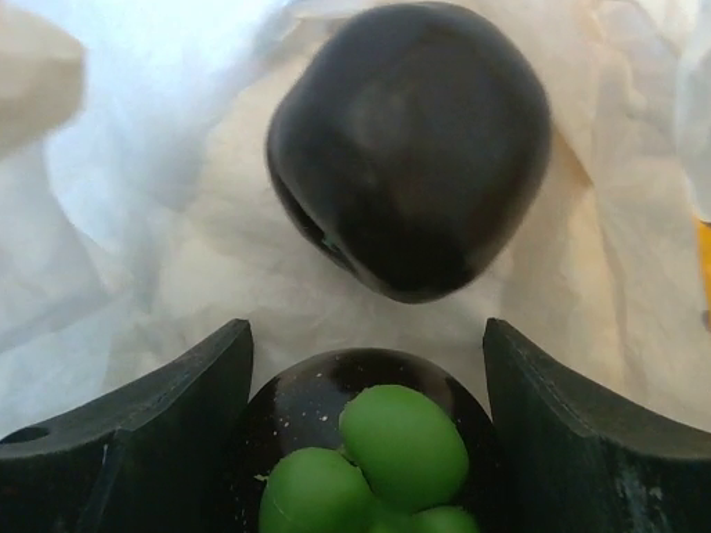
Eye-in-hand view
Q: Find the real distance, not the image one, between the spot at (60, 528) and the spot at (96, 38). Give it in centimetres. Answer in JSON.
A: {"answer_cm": 15.0}
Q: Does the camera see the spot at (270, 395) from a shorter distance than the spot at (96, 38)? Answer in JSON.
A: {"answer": true}
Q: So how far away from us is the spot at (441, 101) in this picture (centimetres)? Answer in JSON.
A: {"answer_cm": 11.1}
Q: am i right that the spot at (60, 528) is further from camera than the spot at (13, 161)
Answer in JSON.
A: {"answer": false}
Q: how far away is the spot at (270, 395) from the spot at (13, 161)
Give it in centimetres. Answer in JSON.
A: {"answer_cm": 11.4}
